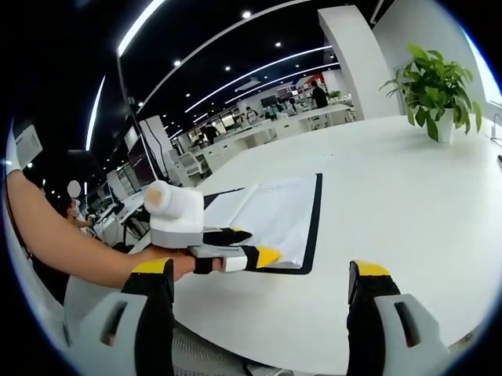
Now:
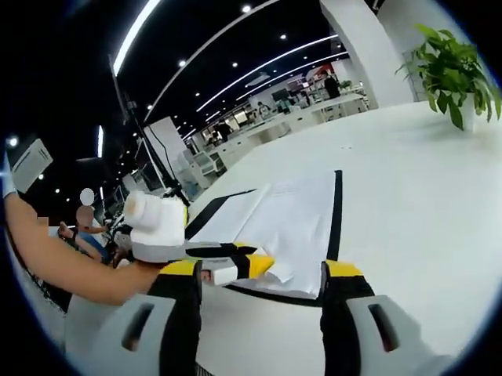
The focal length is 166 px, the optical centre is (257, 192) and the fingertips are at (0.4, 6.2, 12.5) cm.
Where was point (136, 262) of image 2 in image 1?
[152, 248]
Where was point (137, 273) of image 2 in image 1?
[152, 258]
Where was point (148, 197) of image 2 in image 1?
[172, 187]
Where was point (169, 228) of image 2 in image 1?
[191, 216]
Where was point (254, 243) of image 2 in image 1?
[248, 229]
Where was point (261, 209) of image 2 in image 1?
[251, 203]
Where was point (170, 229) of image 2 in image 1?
[192, 217]
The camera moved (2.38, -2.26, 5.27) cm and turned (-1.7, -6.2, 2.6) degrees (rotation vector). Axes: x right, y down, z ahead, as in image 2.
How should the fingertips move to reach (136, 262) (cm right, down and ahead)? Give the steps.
In image 1: (152, 248)
Lens distortion: too large to triangulate
Estimated depth ≈ 14.7 cm
Right of the camera ≈ -14.8 cm
Down from the camera ≈ 8.6 cm
Offset = (right, down, depth) − fingertips = (-14.8, 8.6, 14.7) − (0.4, 6.2, 12.5) = (-15.2, 2.4, 2.2) cm
Would closing now pinch that exact spot? no
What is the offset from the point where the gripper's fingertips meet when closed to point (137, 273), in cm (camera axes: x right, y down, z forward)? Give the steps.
In image 1: (152, 258)
Lens distortion: too large to triangulate
Estimated depth ≈ 13.7 cm
Right of the camera ≈ -14.0 cm
Down from the camera ≈ 9.5 cm
Offset = (right, down, depth) − fingertips = (-14.0, 9.5, 13.7) − (0.4, 6.2, 12.5) = (-14.4, 3.3, 1.2) cm
Would closing now pinch that exact spot? no
